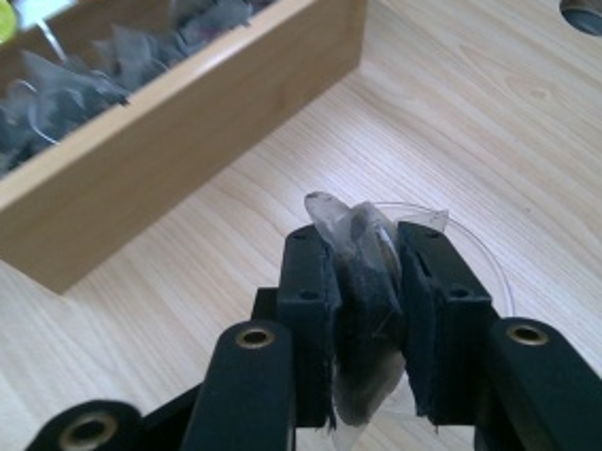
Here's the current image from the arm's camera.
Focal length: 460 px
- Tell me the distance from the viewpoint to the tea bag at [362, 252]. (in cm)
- 10.2 cm, roughly.
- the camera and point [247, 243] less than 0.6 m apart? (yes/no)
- yes
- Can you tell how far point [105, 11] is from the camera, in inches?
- Close to 9.5 in.
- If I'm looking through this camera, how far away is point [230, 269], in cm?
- It's 24.7 cm away.
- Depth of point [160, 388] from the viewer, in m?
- Its depth is about 0.222 m.
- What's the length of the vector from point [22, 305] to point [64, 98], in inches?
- It comes to 4.2 in.
